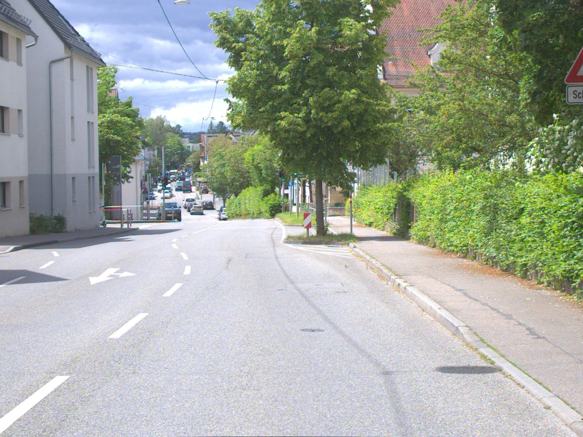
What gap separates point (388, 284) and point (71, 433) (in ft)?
47.1

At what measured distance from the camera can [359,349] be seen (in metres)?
12.8

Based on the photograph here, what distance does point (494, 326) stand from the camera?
45.2 feet

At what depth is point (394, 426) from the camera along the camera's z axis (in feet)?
27.6

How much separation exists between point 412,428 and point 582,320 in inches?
249

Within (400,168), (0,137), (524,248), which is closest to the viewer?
(524,248)

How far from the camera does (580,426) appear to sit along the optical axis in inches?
320

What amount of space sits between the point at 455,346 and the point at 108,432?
18.2 feet

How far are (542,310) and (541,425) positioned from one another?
7228 mm

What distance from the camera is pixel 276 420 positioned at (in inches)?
337

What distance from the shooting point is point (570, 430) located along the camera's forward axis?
819cm

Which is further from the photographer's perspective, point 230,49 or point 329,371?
point 230,49

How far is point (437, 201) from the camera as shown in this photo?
34.1 meters

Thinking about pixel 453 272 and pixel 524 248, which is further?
pixel 453 272

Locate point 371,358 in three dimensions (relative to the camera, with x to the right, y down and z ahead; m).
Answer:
(0.76, 1.34, 12.00)

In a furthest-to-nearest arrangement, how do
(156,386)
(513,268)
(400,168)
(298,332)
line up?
(400,168)
(513,268)
(298,332)
(156,386)

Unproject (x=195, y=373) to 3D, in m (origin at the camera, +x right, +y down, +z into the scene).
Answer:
(-0.83, 1.34, 10.85)

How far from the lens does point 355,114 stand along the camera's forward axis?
39.8 m

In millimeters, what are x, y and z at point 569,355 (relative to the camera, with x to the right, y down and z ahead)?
(2555, 1246, 11508)

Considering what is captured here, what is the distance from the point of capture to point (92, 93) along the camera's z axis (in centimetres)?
6188

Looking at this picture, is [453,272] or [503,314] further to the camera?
[453,272]

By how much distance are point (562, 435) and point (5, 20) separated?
40.5m

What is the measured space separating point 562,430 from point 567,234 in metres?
9.14
